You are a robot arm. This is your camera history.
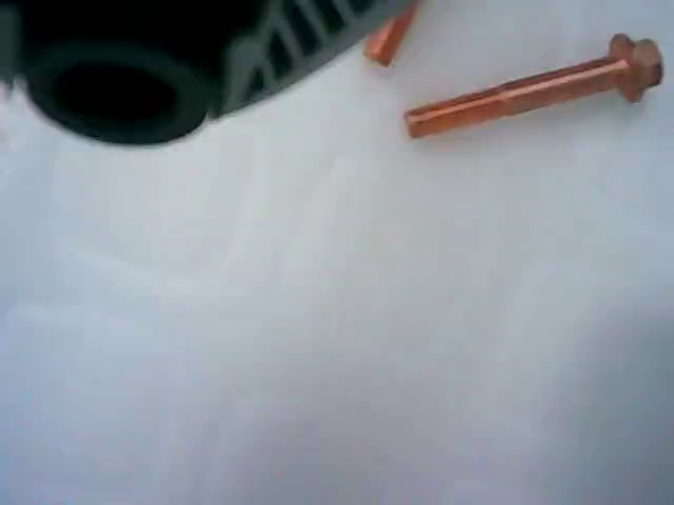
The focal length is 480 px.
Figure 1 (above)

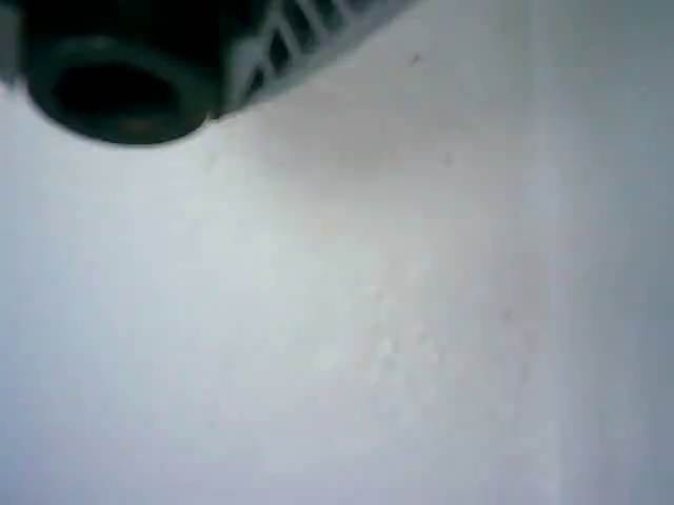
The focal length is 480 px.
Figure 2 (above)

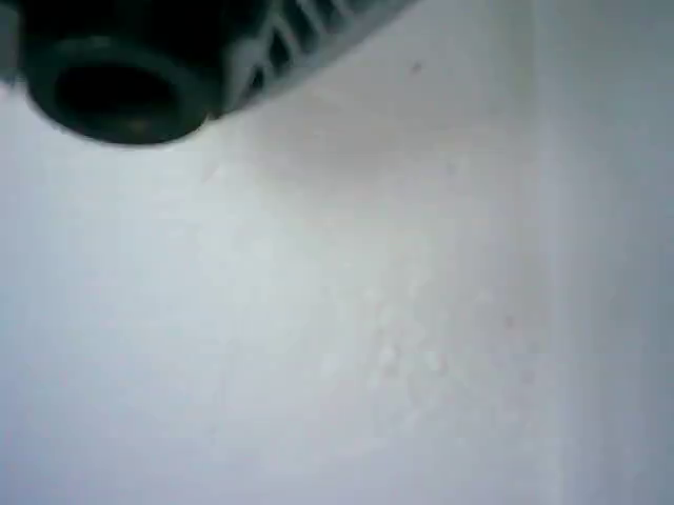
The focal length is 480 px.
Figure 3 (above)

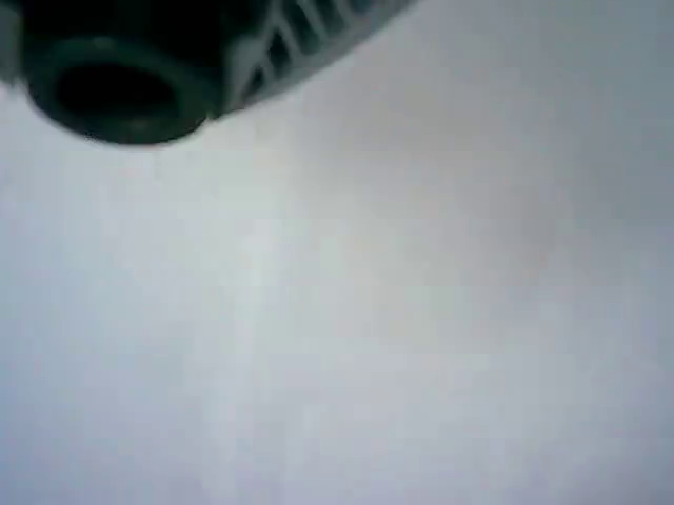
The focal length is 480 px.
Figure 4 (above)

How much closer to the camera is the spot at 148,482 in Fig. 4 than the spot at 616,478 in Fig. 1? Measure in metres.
0.119
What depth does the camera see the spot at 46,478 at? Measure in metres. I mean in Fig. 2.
0.162
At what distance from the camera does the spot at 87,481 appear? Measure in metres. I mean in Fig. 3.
0.161
